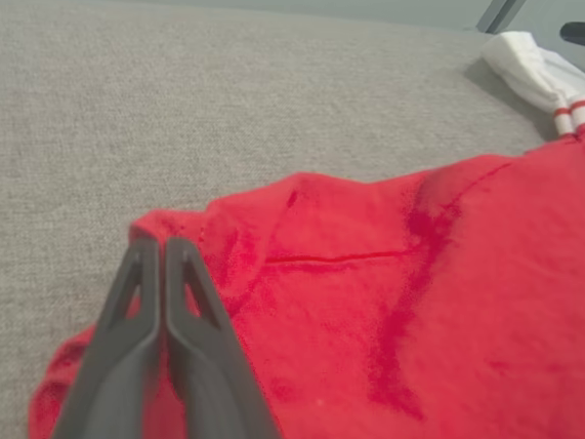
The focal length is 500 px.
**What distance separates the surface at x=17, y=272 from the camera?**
Around 12.3 cm

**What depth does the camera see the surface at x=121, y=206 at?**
Around 15.2 cm

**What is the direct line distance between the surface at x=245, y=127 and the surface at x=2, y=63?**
Around 10.5 cm

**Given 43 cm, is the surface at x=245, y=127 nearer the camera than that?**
Yep

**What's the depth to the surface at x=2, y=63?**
Around 18.5 cm

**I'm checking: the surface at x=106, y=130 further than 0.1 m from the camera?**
Yep

